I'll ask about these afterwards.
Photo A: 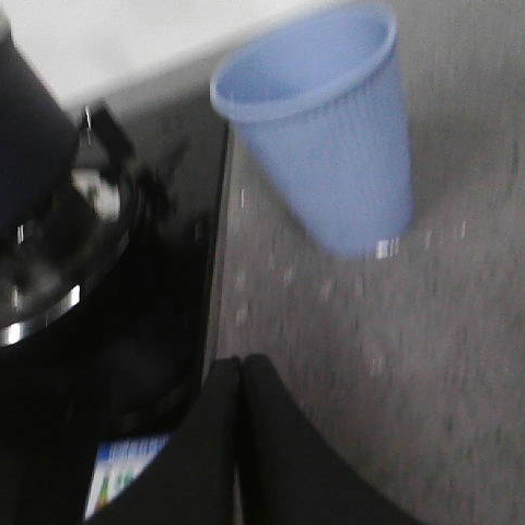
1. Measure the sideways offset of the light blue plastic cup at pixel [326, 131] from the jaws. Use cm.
Maybe 3.2 centimeters to the right.
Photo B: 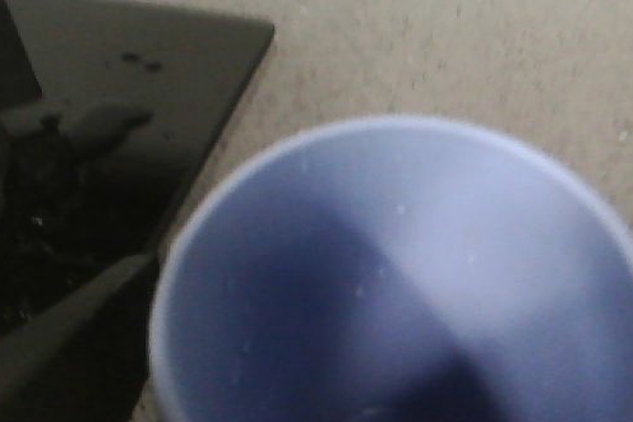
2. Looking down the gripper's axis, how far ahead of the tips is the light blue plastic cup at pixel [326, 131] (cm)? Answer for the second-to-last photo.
11.1 centimeters in the pointing direction.
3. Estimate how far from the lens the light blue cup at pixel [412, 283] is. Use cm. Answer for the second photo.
Roughly 12.0 centimeters from the viewpoint.
